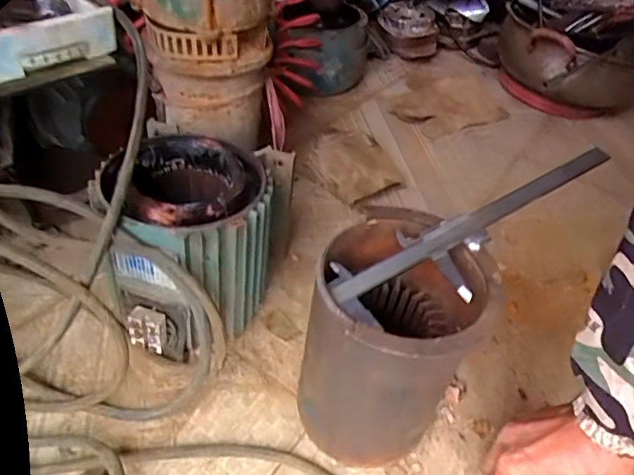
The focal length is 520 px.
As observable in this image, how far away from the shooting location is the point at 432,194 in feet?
2.57

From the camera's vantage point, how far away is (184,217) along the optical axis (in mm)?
442

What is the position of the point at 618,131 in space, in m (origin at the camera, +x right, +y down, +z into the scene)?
(0.607, -0.213, 1.037)

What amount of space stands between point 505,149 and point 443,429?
0.57 m

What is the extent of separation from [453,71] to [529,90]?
18.8cm

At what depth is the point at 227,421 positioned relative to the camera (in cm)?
47.9

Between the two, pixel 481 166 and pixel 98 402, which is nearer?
pixel 98 402

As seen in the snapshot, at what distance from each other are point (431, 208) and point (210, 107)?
1.203 feet

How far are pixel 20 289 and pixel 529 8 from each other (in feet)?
3.57

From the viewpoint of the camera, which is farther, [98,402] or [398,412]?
[98,402]

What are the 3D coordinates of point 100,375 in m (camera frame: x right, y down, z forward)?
(-0.209, 0.133, 0.499)

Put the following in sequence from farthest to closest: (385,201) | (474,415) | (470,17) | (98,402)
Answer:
(470,17) > (385,201) > (474,415) > (98,402)

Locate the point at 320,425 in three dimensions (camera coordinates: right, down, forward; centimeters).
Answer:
(0.3, 16.1, 44.1)

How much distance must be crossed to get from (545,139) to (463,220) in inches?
24.29

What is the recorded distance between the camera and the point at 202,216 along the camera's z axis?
0.45 meters

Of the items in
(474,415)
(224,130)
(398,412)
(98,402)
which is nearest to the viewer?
(398,412)

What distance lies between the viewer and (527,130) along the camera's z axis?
96.7 cm

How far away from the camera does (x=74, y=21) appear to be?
46.2 cm

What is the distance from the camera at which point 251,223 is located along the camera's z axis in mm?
459

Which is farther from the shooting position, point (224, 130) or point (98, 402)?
point (224, 130)

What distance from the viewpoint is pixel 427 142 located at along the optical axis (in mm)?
896

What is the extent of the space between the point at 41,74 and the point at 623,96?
1.02m

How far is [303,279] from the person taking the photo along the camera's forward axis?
24.72 inches
